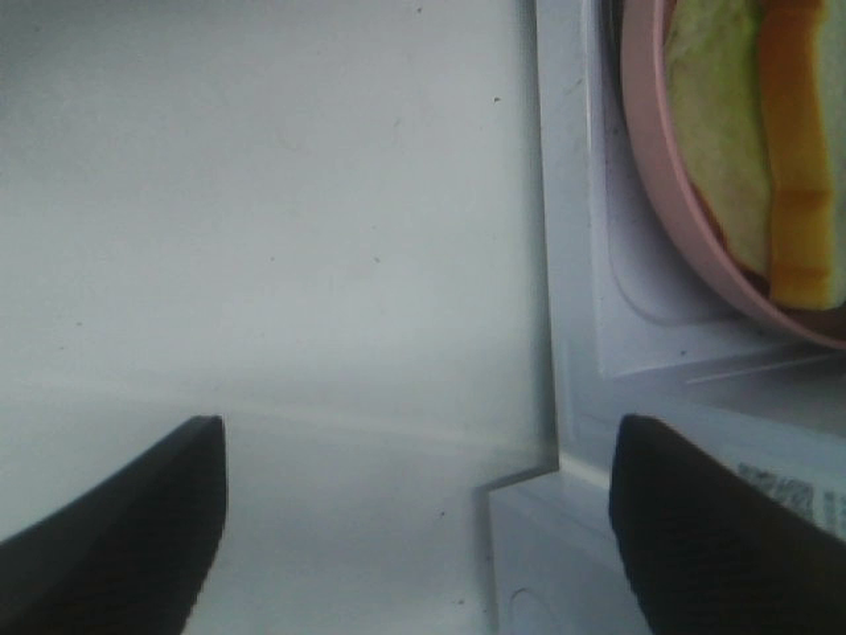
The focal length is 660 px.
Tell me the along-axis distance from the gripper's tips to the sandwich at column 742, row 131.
around 12.9 cm
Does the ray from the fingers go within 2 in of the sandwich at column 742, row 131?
nope
